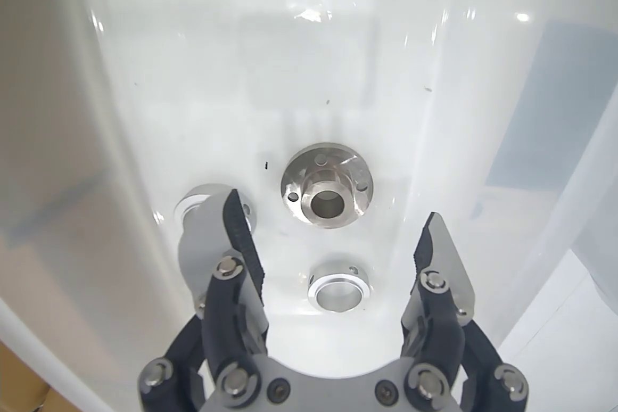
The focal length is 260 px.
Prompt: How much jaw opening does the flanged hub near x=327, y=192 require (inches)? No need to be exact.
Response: 2 inches

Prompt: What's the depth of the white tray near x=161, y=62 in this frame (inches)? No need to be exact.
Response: 5 inches

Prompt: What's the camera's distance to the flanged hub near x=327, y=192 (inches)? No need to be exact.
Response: 6 inches

